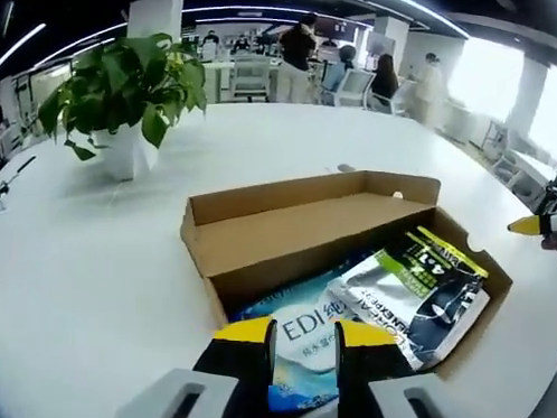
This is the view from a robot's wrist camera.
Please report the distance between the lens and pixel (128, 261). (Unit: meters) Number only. 0.27
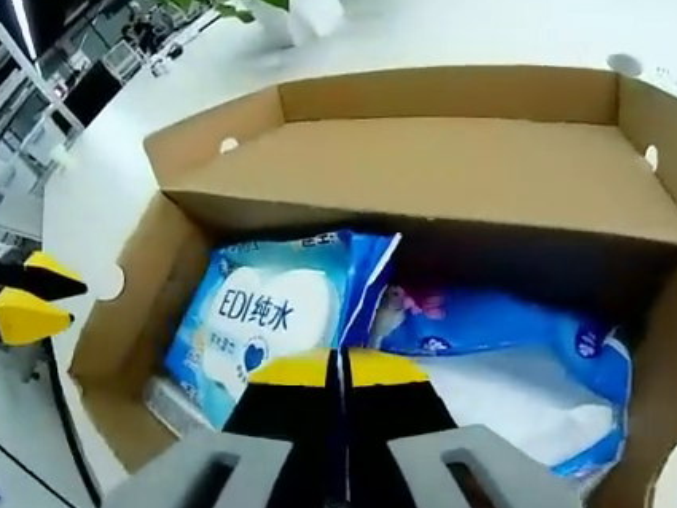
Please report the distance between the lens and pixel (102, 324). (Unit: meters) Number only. 0.18
